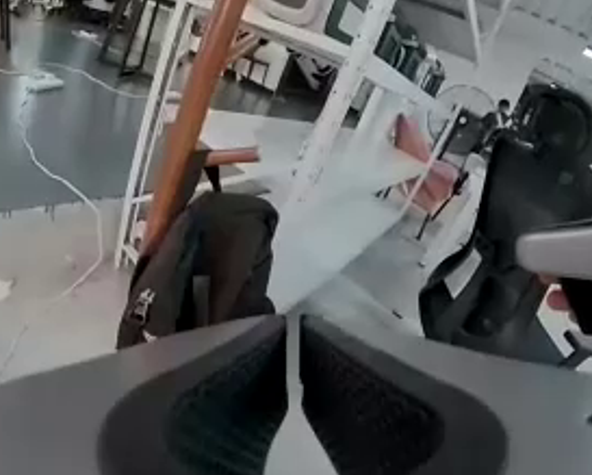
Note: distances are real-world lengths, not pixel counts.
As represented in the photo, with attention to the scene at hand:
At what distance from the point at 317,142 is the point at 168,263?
0.438 meters

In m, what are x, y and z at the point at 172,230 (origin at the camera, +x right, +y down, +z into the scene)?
(-0.133, -0.004, 0.342)

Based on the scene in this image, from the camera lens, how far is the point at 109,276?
3.783 ft

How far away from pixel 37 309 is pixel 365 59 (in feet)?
3.897

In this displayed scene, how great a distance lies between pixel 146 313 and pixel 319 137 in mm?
485

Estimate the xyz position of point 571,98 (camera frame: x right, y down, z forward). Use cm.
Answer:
(70.5, -31.1, 63.5)

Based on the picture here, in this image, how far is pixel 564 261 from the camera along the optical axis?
17.4 centimetres

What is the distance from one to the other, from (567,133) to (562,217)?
0.218 meters

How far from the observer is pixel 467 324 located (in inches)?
38.16

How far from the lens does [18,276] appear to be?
930 millimetres

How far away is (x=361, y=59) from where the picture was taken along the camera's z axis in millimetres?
565

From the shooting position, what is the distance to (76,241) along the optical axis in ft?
3.419

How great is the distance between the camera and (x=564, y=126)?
677mm

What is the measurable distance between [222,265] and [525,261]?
13.19 inches

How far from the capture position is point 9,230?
825mm

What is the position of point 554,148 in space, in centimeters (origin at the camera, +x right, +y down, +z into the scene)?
(68.5, -20.1, 71.5)

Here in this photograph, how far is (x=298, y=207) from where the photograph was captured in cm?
73.9

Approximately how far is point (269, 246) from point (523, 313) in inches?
30.35
